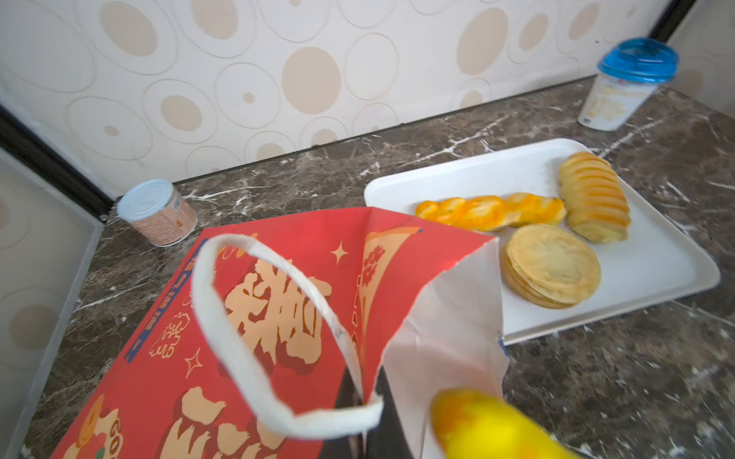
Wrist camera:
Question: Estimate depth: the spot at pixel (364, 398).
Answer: about 7.4 cm

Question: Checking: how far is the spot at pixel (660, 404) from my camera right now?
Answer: about 25.2 cm

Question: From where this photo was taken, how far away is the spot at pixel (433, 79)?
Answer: about 52.6 cm

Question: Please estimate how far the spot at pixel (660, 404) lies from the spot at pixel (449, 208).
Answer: about 27.0 cm

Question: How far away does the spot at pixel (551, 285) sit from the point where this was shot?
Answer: about 27.1 cm

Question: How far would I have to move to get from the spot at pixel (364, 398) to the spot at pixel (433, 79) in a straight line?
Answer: about 57.4 cm

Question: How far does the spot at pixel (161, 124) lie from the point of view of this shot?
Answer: about 43.5 cm

